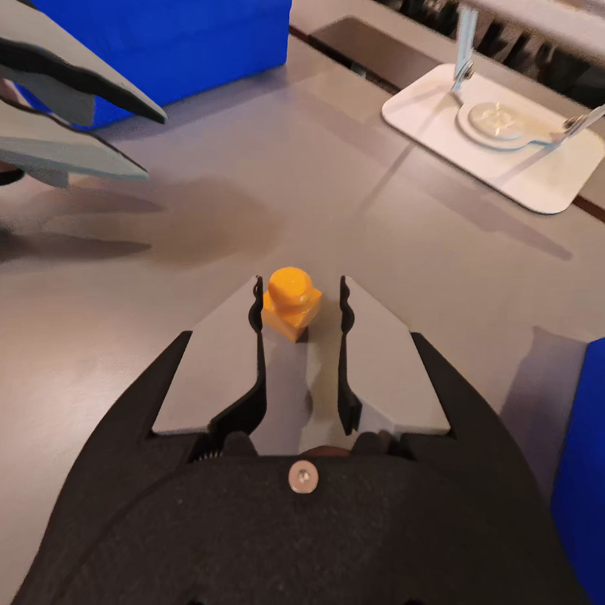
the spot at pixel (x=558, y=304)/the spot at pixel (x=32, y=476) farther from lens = spot at pixel (x=558, y=304)
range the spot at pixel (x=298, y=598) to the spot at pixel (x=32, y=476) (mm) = 212
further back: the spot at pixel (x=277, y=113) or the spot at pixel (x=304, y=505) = spot at pixel (x=277, y=113)
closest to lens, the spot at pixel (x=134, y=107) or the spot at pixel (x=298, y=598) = spot at pixel (x=298, y=598)
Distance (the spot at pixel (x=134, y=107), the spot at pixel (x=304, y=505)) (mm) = 212
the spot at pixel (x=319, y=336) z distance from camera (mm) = 197
